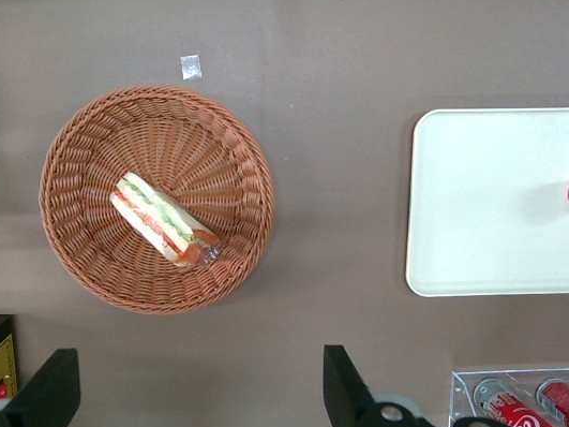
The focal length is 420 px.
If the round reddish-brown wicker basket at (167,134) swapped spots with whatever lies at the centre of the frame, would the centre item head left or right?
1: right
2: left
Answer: 2
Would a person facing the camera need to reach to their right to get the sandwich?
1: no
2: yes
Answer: 2
